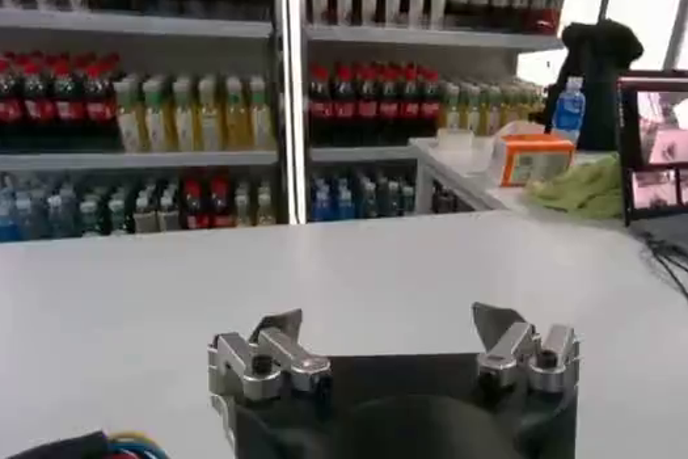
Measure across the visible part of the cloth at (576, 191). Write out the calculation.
True size ≈ 9.1 cm
Edge pixels: (570, 168), (584, 216)
Apparent size = √((584 - 570)² + (216 - 168)²) = 50 px
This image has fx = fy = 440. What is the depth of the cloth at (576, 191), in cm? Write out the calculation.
Distance from the camera = focal length × true size / apparent size = 440 × 9.1 / 50 = 80.1 cm
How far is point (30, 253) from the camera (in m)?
0.525
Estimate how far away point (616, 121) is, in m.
0.689
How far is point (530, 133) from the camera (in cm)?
91.0
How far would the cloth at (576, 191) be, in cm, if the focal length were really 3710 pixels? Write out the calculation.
Distance from the camera = focal length × true size / apparent size = 3710 × 9.1 / 50 = 675.2 cm
